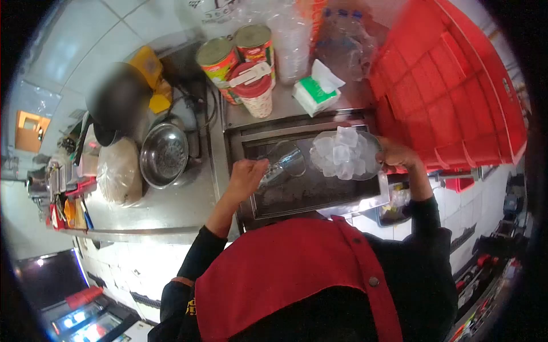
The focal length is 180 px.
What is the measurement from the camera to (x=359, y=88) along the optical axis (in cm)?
49.1

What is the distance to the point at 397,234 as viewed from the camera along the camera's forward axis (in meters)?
1.220

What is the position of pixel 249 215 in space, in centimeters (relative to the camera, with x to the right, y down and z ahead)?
(-6.6, 13.6, 53.6)

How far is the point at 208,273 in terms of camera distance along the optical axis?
213 mm

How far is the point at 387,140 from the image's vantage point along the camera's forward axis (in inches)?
12.94

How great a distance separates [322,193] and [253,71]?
625mm

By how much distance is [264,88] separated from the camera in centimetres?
33.0

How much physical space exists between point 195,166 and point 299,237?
0.419 metres

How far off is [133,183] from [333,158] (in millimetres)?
613

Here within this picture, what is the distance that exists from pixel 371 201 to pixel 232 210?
44.8cm

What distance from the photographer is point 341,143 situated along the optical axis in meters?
0.351

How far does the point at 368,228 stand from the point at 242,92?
4.857 feet

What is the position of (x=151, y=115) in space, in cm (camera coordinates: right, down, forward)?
(-43.3, -20.4, 50.8)

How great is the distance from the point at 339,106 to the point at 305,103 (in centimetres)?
13.2

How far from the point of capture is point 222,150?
0.495 m

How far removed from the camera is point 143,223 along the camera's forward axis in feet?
1.805

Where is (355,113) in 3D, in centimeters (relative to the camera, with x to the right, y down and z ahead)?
(28.8, -19.7, 52.3)

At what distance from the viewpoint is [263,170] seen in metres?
0.341
